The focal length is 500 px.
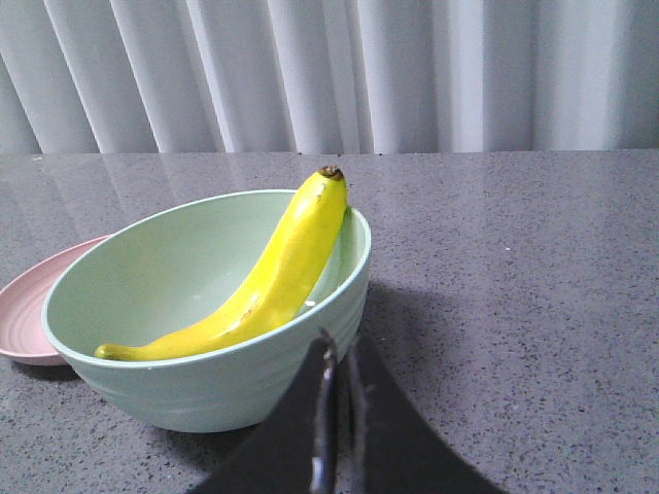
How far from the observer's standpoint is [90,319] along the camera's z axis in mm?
326

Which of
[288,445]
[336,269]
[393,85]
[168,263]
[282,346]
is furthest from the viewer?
[393,85]

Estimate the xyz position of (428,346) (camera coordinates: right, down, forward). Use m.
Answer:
(0.067, 0.077, 0.355)

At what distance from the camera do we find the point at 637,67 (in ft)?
1.90

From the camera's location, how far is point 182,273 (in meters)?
0.39

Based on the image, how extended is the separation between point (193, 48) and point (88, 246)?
0.38m

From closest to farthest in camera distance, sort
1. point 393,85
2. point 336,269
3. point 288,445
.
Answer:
point 288,445 → point 336,269 → point 393,85

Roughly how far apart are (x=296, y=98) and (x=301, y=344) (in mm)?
562

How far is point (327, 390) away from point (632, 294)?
360 millimetres

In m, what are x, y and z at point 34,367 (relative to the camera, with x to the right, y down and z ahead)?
(-0.235, 0.103, 0.399)

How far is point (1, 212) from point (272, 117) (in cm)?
41.8

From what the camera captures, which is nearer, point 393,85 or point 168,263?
point 168,263

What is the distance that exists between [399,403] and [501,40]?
2.052ft

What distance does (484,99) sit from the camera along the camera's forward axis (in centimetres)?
65.1

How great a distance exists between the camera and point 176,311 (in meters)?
0.39

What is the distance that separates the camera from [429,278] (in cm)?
43.1

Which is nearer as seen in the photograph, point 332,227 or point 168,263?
point 332,227

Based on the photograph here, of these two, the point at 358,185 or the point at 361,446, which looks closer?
the point at 361,446

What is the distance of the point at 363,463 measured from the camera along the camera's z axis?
70 mm

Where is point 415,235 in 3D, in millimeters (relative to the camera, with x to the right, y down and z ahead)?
(81, -1, 501)

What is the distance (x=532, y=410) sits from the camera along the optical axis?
29.5 centimetres

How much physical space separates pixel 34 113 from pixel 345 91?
578mm

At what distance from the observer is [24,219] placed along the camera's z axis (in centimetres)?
70.0
